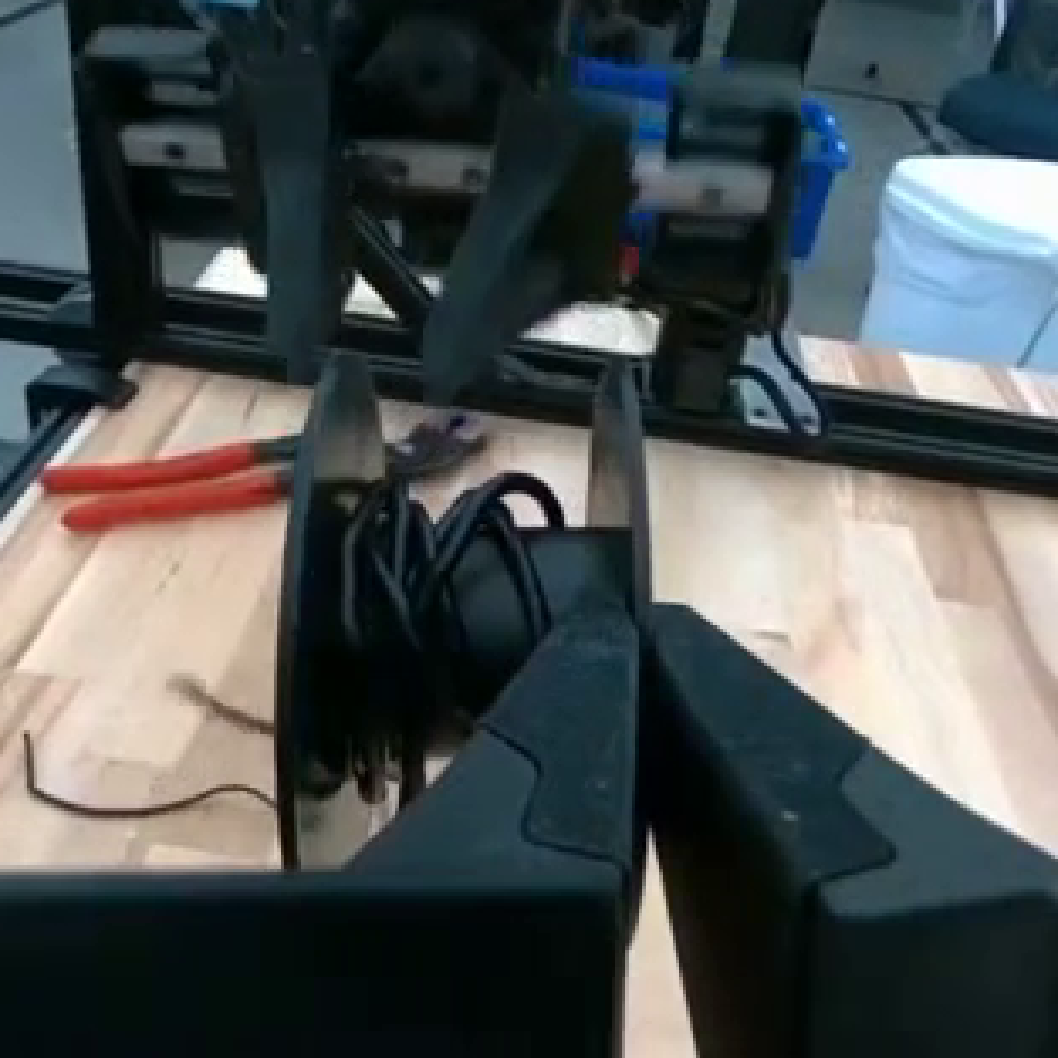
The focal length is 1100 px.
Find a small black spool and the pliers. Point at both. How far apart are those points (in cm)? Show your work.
Small black spool: pixel (430, 599), depth ~ 12.5 cm
Pliers: pixel (234, 478), depth ~ 60.7 cm
Offset across the image ~ 15.5 cm
Depth offset = 60.7 - 12.5 = 48.2 cm
Total distance = sqrt(offset across the image**2 + depth offset**2) = sqrt(15.5**2 + 48.2**2) = 50.6 cm
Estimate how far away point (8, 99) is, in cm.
314.7
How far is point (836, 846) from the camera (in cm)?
6.1
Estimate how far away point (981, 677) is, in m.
0.548
